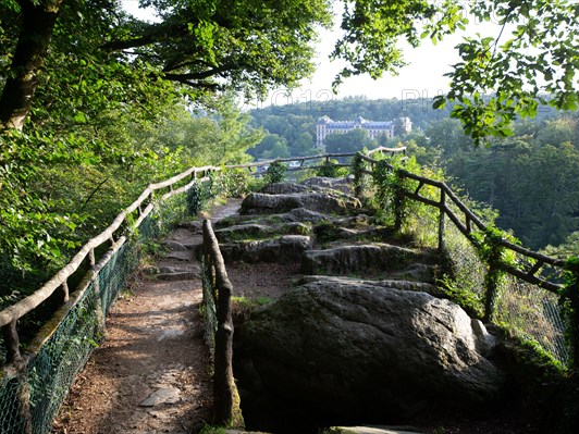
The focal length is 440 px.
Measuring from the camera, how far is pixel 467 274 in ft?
23.6

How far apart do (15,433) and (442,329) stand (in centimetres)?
443

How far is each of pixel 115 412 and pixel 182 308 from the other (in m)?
2.65

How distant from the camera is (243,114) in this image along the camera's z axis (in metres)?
50.2

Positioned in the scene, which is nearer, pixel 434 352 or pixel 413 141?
pixel 434 352

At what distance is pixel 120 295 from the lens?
7.03 meters

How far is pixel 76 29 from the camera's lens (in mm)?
5847

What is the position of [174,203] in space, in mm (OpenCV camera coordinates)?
(-2927, -332, 11226)

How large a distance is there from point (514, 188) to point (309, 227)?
172 feet

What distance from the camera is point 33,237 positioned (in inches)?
168

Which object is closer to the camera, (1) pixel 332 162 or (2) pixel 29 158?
(2) pixel 29 158

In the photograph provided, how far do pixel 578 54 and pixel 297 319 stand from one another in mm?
3929

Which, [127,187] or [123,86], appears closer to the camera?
[123,86]

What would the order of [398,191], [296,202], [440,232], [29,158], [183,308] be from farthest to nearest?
[296,202] > [398,191] > [440,232] > [183,308] > [29,158]

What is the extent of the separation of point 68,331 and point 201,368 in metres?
1.46

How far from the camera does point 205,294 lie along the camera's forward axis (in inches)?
235

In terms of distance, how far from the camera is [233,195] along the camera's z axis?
18740 mm

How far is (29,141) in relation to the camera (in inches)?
178

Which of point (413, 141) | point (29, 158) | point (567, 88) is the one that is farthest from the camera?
point (413, 141)

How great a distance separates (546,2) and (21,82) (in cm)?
530

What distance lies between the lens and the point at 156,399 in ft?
14.3

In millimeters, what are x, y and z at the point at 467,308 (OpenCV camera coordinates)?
(2695, 1386, 6661)

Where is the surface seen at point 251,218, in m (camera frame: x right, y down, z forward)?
(-0.95, 0.03, 11.18)
